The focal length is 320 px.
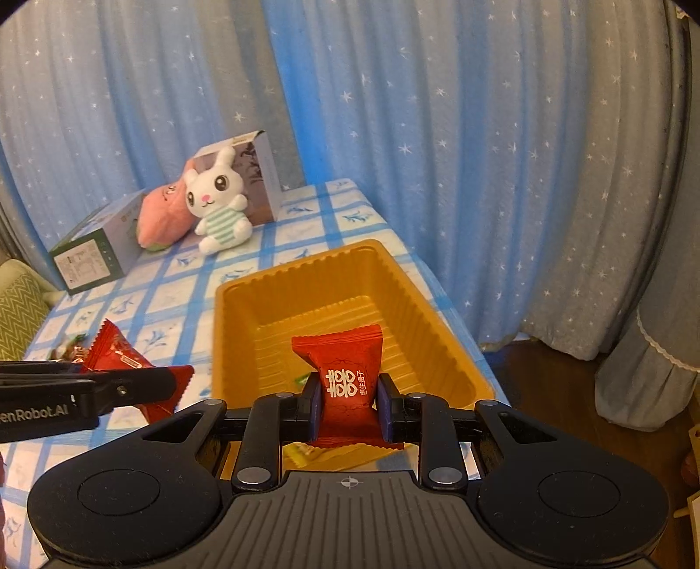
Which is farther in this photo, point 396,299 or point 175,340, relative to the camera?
point 175,340

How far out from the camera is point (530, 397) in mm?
1045

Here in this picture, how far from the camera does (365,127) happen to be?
0.719 meters

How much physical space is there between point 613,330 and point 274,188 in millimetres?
1274

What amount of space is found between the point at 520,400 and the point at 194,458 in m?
1.234

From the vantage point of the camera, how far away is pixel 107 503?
0.039 m

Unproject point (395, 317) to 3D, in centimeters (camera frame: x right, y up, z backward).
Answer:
(5.2, -1.5, -35.6)

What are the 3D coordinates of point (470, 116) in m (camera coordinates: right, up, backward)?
(0.291, 0.444, -0.652)

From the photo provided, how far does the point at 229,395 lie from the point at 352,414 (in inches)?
7.19

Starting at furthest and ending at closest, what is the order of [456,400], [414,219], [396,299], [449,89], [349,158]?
[414,219] > [349,158] > [449,89] > [396,299] > [456,400]

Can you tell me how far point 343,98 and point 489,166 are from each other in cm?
41.5

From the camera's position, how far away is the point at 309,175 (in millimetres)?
822

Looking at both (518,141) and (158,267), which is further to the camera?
(518,141)

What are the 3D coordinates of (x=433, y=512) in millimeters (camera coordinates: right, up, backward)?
(15, -36, -47)

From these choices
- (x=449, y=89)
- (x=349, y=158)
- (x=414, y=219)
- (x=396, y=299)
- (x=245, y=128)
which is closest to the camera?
(x=396, y=299)

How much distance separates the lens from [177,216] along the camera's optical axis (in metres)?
0.625

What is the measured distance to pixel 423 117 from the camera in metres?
0.675

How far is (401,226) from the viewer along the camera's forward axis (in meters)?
0.876

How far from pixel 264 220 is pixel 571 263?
970 millimetres

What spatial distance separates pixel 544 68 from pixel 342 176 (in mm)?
625

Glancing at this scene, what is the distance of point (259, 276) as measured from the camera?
39.1cm

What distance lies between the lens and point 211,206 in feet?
1.780

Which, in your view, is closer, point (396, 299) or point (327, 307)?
point (396, 299)
